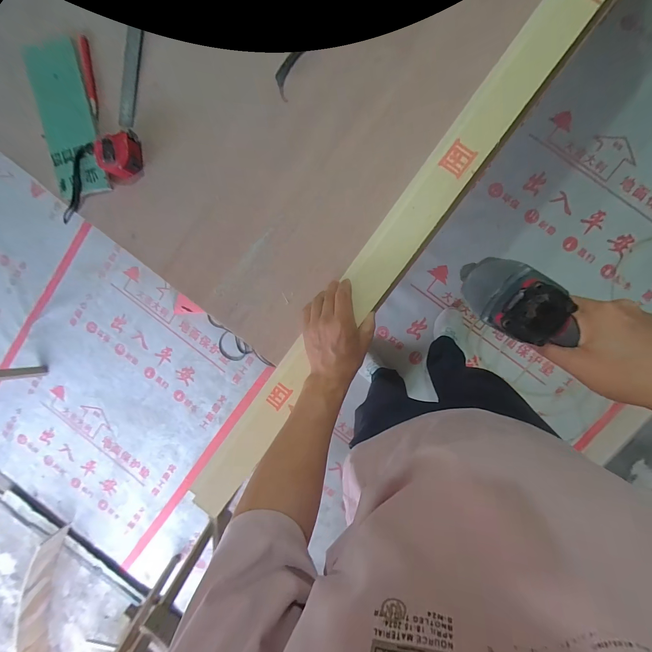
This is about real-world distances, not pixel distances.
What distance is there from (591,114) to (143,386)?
6.741 feet

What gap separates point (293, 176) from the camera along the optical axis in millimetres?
493

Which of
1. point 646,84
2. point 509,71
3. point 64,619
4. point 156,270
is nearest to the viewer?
point 509,71

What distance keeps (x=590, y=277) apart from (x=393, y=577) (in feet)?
4.448

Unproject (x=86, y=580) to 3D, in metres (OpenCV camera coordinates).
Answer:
(-1.083, 1.151, 1.366)

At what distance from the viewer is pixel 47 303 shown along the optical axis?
4.883ft

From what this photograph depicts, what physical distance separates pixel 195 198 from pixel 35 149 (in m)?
0.336

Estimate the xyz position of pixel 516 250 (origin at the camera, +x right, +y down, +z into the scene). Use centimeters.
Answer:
(71.6, -28.6, 113.6)

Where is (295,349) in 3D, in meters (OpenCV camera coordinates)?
(-0.050, 0.038, 0.489)

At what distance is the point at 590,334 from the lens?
28.2 centimetres

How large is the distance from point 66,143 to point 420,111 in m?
0.602

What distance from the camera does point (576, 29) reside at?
1.304ft

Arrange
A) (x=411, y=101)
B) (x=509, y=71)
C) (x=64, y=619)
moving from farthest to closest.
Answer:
(x=64, y=619), (x=411, y=101), (x=509, y=71)

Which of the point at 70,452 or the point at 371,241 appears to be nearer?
the point at 371,241

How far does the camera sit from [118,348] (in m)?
1.407

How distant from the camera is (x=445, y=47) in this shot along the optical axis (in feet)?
1.537

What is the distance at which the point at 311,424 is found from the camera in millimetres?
371

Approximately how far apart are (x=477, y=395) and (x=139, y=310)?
4.887 ft

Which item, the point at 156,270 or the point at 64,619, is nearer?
the point at 156,270

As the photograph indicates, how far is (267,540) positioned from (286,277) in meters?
0.359

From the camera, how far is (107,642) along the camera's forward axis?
144.3 centimetres

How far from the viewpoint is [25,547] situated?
4.616 ft

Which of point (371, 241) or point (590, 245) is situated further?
point (590, 245)
